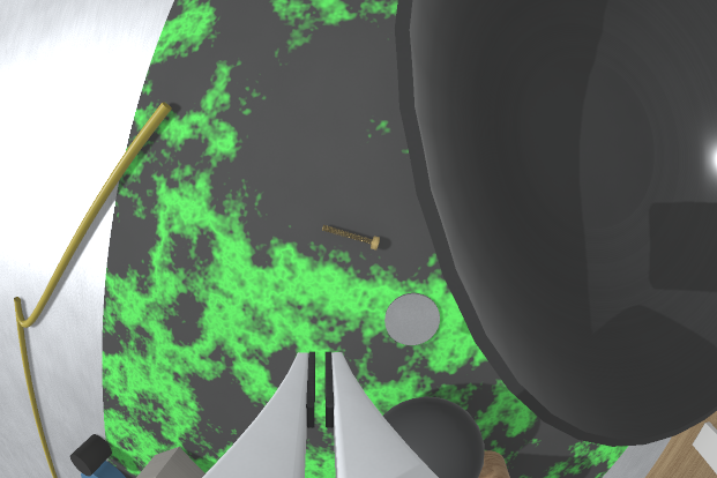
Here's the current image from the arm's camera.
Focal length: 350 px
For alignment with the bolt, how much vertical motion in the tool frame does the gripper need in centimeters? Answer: up by 2.5 cm
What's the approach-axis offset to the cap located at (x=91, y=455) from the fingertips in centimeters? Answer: about 5.8 cm
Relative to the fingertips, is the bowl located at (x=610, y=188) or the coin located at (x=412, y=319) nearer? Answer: the coin
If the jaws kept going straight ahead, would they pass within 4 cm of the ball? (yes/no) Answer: no
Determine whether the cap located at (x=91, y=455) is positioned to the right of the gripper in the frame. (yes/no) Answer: no
